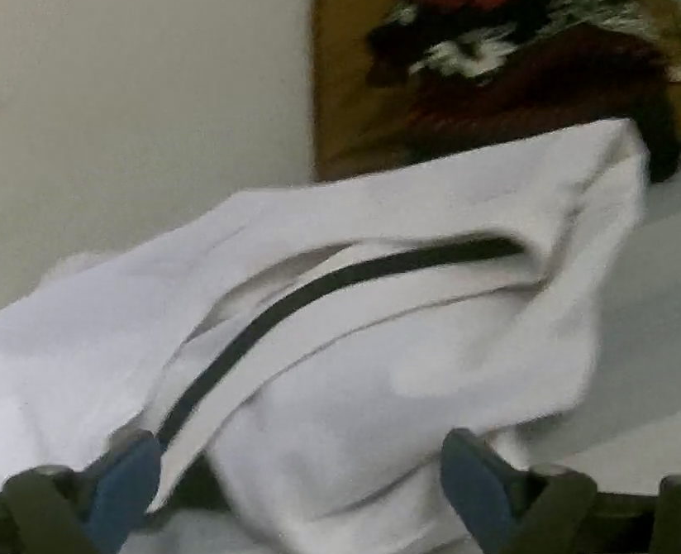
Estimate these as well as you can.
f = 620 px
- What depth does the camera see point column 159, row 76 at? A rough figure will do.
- Maybe 45 centimetres.
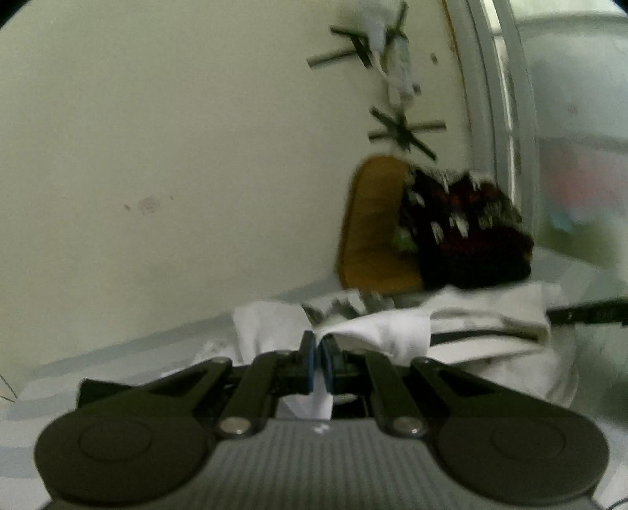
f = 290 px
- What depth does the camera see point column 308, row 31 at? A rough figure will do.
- Maybe 37 centimetres.
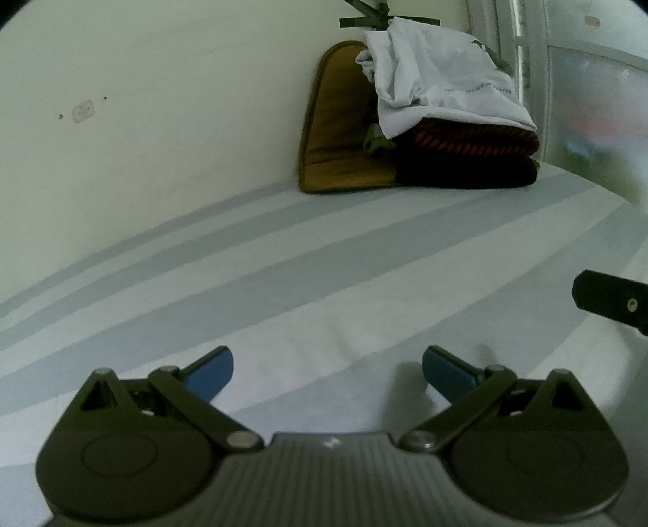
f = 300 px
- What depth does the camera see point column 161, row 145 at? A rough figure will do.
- Maybe 35 centimetres.
